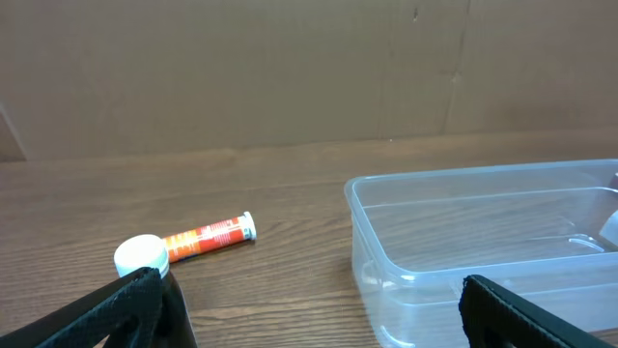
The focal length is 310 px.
What is the current distance between the fingertips and the bottle @ x=142, y=251 (centimeters)? Round it. 15 cm
Please report the left/right offset of the container @ x=503, y=222 from the gripper. (Unit: centimeters) Round it. right: 22 cm
How far does the arm still need to advance before the fingertips are even with the container @ x=503, y=222 (centimeters)? Round it. 23 cm
